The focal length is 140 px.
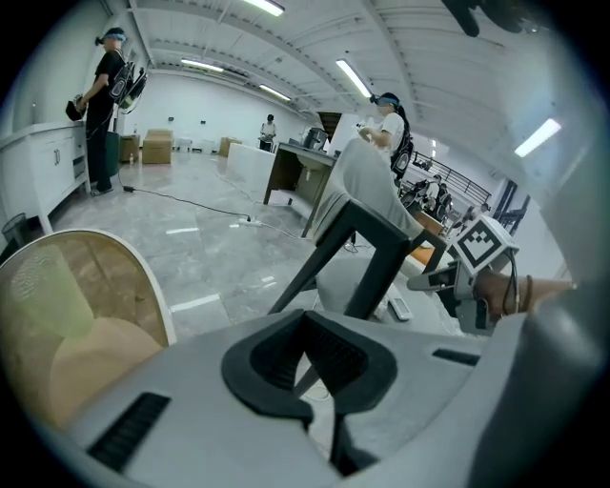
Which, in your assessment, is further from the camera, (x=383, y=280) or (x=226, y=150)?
(x=226, y=150)

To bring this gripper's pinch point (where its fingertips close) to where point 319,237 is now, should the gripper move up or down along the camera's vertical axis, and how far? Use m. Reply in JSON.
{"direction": "up", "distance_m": 0.059}

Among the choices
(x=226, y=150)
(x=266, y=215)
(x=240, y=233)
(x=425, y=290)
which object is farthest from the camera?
(x=226, y=150)

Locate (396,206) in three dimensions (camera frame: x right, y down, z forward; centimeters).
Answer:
(37.5, -13.9, 51.3)

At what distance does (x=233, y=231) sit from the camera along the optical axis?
1.099 m

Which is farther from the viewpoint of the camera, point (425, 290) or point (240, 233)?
point (240, 233)

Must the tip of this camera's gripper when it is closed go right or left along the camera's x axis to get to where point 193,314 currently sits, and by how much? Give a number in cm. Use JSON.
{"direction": "left", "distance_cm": 48.6}

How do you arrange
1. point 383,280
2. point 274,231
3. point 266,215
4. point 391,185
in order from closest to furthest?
point 383,280 < point 391,185 < point 274,231 < point 266,215

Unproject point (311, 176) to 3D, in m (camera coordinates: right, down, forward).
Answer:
(0.101, -0.734, 1.572)

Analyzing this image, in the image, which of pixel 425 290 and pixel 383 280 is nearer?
pixel 383 280

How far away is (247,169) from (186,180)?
107.5cm

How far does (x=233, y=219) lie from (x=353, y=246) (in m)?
1.315

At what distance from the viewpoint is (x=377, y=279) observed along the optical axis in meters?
0.163

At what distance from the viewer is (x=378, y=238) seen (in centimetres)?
16.8

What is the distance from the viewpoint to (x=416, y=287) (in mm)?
216

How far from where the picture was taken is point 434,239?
43.6 centimetres

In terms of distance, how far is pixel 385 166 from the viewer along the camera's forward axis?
46.8 cm

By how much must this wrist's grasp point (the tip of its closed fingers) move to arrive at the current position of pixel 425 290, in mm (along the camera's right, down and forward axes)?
(208, 33, 92)

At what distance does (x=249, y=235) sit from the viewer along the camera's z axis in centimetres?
112.5

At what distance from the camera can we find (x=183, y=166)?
2.163m

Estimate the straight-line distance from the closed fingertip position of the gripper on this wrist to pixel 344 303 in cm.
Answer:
21.8

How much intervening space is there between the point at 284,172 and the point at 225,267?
4.360 feet

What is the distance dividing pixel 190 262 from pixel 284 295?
0.660m

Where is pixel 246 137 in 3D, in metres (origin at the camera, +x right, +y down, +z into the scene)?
(-2.124, -3.935, 4.628)

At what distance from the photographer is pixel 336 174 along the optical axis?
298 mm

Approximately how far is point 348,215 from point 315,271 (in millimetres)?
136

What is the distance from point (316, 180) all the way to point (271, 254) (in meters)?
0.983
